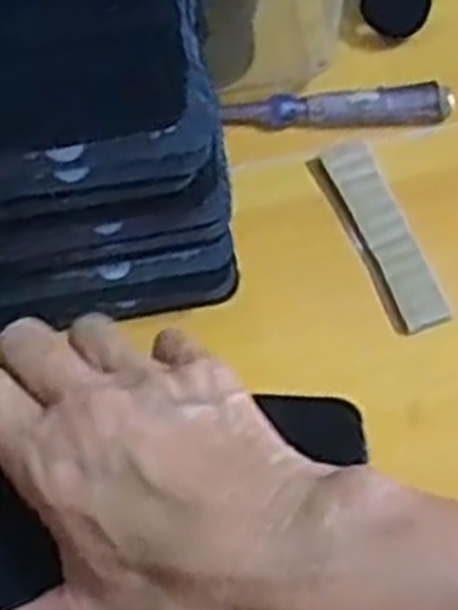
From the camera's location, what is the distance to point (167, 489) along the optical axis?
28.3 cm

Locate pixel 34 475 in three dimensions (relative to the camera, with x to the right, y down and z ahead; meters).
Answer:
(-0.057, 0.050, 0.298)

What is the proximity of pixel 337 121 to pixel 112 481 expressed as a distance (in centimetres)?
18.8

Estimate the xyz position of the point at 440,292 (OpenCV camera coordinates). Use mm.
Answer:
(80, -5, 368)

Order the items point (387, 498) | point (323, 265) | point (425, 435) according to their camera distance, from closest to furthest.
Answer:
point (387, 498), point (425, 435), point (323, 265)

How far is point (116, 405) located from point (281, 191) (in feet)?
0.452

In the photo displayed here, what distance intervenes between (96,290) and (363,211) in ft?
0.352

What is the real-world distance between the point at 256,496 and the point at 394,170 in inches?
6.65

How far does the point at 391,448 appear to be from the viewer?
352mm

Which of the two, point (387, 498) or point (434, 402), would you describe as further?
point (434, 402)

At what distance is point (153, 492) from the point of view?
0.932 ft

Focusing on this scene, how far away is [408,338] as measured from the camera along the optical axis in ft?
1.202

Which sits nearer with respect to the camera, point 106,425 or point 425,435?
point 106,425

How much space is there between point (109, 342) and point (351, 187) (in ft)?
0.397

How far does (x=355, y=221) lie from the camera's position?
384mm

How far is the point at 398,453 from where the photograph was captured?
1.149 feet

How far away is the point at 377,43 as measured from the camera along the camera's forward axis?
424 mm

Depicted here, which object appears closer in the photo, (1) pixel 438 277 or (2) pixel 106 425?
(2) pixel 106 425

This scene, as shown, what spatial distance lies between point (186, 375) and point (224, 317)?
0.072 m

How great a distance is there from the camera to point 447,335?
0.362m

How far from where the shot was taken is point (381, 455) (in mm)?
351

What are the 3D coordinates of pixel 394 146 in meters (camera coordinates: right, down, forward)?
(0.068, -0.065, 0.397)

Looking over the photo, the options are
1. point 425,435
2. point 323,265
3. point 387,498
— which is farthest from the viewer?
point 323,265
